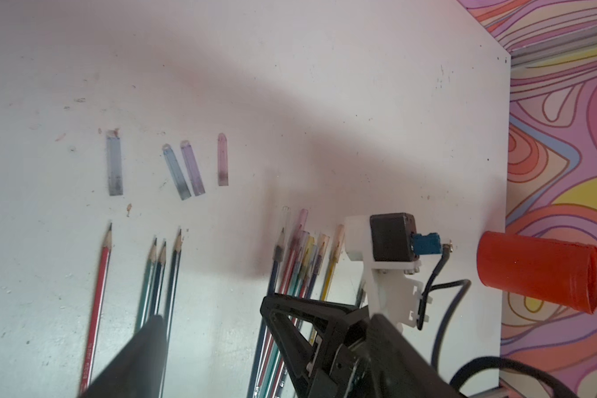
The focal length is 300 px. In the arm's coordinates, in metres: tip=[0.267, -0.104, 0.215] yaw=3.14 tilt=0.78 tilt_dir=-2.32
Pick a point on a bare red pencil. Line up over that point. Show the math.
Bare red pencil: at (106, 245)
Going straight down, the gripper lands at: (138, 241)
Error right in the picture ≈ -0.025 m
Error up in the picture ≈ -0.001 m
Picture right, in the arm's axes = (cos(yaw), sin(yaw)) = (cos(3.14), sin(3.14)) = (-1.000, 0.002)
Picture up, in the arm's axes = (-sin(yaw), cos(yaw)) = (-0.002, -1.000)
Move = error right × picture right + error up × picture up = -0.025 × (-1.000, 0.002) + (-0.001) × (-0.002, -1.000) = (0.025, 0.001) m
Target = tip + move = (0.267, -0.104) + (0.025, 0.001) = (0.292, -0.103) m
Length of the move = √(0.025² + 0.001²) = 0.025 m
Lined up before the move (within 0.02 m)? 0.025 ≥ 0.02, so no
